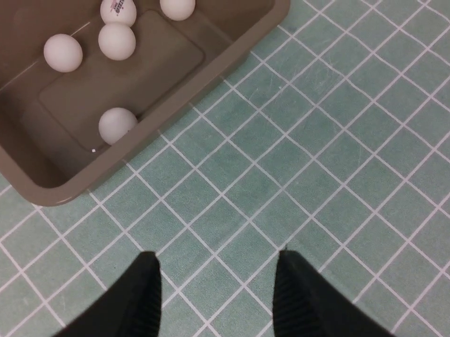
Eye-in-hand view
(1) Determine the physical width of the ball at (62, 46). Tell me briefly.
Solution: Something like 3.8cm.
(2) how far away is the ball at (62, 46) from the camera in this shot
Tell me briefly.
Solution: Roughly 44.5cm from the viewpoint.
